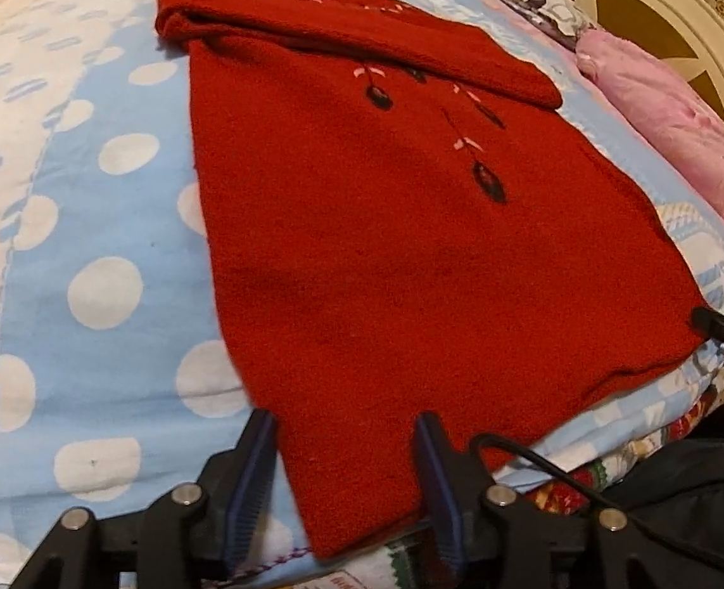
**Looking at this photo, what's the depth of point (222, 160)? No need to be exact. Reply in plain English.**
From the lens, point (222, 160) is about 0.16 m away.

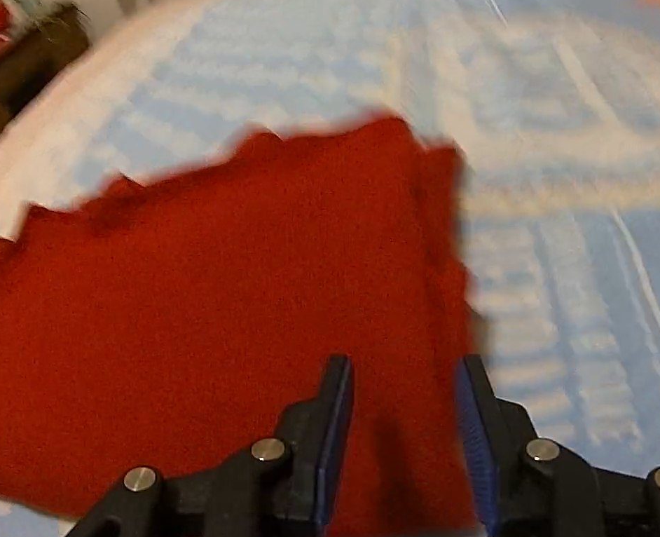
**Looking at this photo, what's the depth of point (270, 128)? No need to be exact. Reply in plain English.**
From the lens, point (270, 128) is about 0.35 m away.

